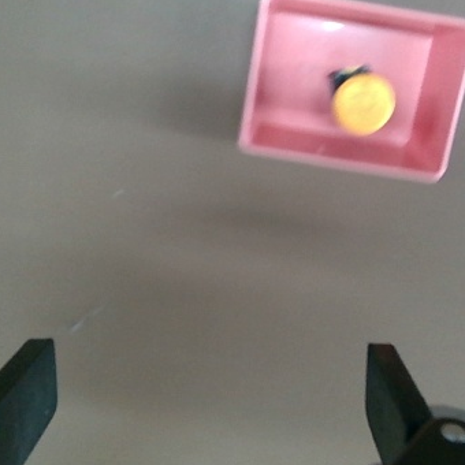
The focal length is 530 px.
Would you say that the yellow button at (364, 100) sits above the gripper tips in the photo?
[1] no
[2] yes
[2]
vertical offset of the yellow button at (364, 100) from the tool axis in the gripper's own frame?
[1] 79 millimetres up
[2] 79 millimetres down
[1]
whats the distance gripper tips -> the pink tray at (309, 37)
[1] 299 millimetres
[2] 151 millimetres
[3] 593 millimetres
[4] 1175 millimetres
[1]
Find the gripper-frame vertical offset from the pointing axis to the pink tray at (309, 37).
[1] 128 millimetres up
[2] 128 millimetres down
[1]
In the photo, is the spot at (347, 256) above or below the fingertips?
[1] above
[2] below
[1]
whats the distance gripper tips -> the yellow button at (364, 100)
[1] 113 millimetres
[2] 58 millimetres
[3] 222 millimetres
[3]
